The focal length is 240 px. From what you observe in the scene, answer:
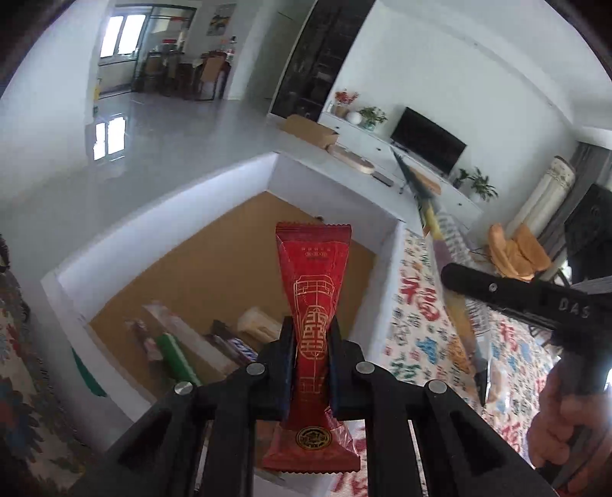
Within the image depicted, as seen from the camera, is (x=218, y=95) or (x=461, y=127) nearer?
(x=461, y=127)

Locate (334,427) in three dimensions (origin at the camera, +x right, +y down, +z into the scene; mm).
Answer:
(10, 66, 78)

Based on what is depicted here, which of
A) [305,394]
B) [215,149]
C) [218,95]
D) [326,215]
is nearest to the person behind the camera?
[305,394]

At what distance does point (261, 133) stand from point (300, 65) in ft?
4.01

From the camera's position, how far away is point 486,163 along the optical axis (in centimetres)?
205.9

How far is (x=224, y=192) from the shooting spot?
36.6 centimetres

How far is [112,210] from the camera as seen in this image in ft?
3.26

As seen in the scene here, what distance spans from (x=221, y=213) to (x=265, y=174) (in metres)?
0.13

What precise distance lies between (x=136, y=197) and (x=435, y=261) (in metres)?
1.57

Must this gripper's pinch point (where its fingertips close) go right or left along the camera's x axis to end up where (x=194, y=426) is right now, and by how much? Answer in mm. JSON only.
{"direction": "left", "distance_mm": 38}

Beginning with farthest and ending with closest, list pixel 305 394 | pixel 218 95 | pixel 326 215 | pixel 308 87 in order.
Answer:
pixel 218 95
pixel 308 87
pixel 326 215
pixel 305 394

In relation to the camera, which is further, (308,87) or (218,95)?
(218,95)

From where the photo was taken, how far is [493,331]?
1.596 feet

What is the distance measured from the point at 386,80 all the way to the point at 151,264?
122.87 inches

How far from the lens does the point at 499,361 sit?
0.41 m

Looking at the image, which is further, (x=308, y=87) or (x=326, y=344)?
(x=308, y=87)

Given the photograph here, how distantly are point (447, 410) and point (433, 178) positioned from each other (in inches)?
113.61

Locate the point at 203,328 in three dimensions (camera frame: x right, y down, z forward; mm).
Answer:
(-130, 80, 260)

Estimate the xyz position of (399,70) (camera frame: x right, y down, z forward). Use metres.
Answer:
(1.082, -2.333, 1.980)

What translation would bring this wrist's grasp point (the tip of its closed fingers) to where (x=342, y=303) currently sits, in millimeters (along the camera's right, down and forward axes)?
(52, 30, 241)

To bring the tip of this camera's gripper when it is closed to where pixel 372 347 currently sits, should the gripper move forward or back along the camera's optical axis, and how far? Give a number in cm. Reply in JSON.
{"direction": "forward", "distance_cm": 8.2}

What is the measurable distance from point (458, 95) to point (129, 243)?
10.498ft

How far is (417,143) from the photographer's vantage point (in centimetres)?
238.3

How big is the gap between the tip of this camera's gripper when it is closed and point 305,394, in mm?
50

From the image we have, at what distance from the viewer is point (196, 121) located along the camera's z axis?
218.9 centimetres

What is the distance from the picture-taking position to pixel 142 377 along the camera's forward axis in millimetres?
187

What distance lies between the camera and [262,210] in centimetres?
46.0
